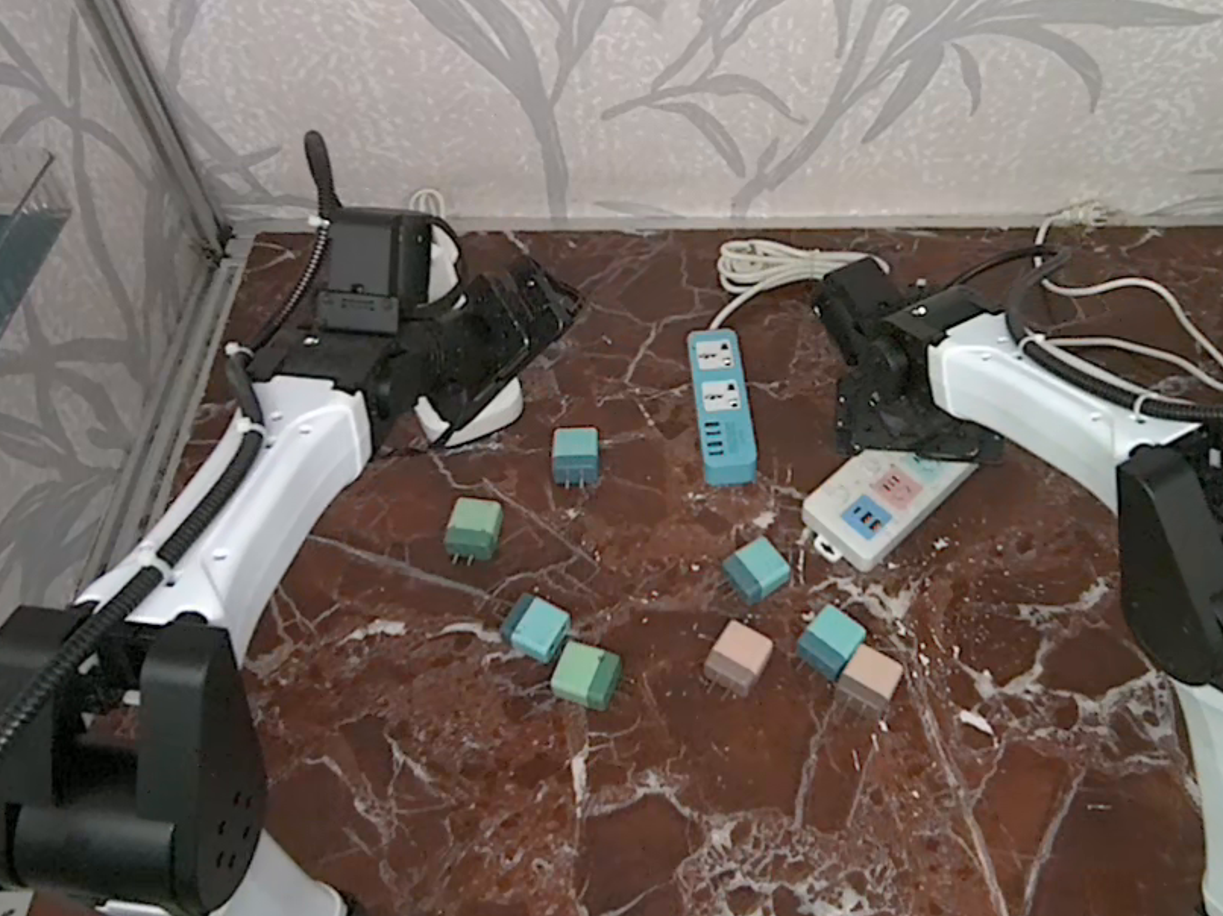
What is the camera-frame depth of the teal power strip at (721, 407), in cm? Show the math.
Edge pixels: (709, 326), (733, 488)
Real size ≈ 16.7 cm
Size in pixels = √((733 − 709)² + (488 − 326)²) = 164 px
Focal length ≈ 1120 px
Depth = focal length × real size / size in pixels = 1120 × 16.7 / 164 = 114.0 cm
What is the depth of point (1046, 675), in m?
0.920
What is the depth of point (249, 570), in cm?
51.1
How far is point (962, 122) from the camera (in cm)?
119.5
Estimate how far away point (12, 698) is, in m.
0.449
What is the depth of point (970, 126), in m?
1.197
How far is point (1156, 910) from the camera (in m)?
0.823
